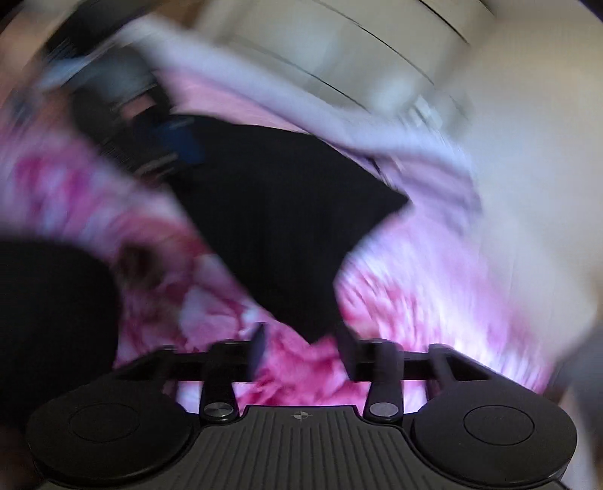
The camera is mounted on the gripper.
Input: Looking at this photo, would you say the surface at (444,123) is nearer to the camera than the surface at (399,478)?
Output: No.
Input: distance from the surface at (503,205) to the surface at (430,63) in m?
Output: 1.385m.
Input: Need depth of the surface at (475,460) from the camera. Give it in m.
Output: 0.033m.
